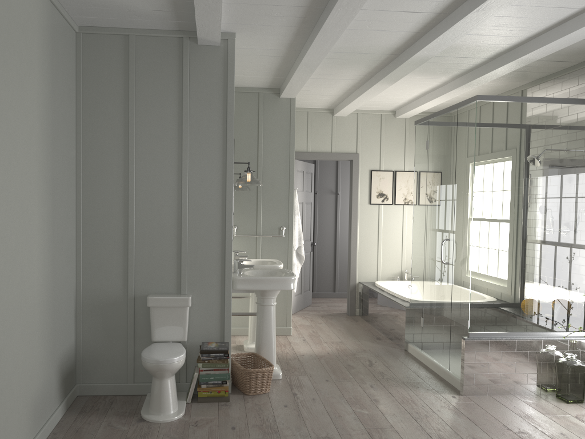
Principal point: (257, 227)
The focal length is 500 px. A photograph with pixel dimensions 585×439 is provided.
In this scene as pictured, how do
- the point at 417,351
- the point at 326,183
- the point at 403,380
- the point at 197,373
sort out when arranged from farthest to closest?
the point at 326,183 → the point at 417,351 → the point at 403,380 → the point at 197,373

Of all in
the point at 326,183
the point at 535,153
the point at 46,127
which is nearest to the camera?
the point at 46,127

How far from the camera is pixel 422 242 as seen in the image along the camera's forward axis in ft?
16.2

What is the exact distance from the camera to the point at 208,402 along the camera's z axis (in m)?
3.77

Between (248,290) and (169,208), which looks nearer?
(169,208)

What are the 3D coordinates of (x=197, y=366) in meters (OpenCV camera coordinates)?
(-0.44, 1.03, 3.73)

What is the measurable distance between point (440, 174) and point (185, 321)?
260cm

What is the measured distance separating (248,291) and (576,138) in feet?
9.58

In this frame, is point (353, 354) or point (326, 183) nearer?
point (353, 354)

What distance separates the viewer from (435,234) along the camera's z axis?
4633mm

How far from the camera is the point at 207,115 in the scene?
3853mm

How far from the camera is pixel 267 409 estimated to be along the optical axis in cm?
366

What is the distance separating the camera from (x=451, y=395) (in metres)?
3.99

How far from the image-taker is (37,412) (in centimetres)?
302

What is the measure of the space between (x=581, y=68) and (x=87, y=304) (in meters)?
4.66

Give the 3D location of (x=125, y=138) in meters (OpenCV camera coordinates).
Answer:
(-0.99, -0.67, 3.81)

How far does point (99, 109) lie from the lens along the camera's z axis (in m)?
3.78

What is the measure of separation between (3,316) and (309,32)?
2.83 metres

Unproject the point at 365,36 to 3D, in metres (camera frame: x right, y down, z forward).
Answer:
(0.83, -1.46, 3.87)

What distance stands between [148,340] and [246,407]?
35.6 inches

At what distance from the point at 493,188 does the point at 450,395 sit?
1669mm

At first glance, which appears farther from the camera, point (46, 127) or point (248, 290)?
point (248, 290)

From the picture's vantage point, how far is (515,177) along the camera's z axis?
3.98 metres
